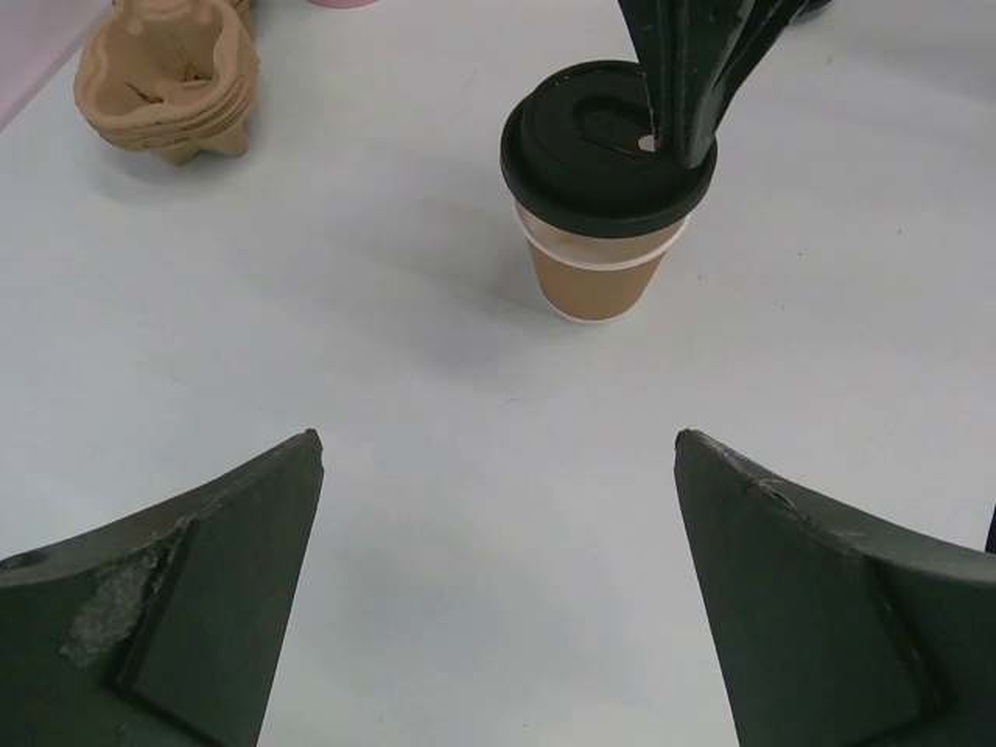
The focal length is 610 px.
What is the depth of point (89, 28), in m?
0.50
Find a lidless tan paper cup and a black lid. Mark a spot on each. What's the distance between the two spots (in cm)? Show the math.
Lidless tan paper cup: pixel (593, 279), depth ≈ 29.6 cm
Black lid: pixel (582, 164), depth ≈ 23.3 cm
Gap across the image ≈ 3.7 cm
Depth gap = 29.6 - 23.3 = 6.3 cm
Distance = √(gap across the image² + depth gap²) = √(3.7² + 6.3²) = 7.3 cm
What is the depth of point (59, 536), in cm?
34.1
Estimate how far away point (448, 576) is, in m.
0.32
